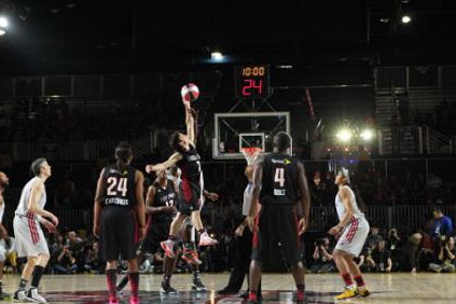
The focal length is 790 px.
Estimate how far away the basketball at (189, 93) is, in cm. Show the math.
Endpoints: (180, 92), (199, 92)
True size: about 28.9 cm
Size in the image = 199 - 180 = 19 px
Depth = focal length * true size / size in the image = 790 * 28.9 / 19 = 1201.6 cm
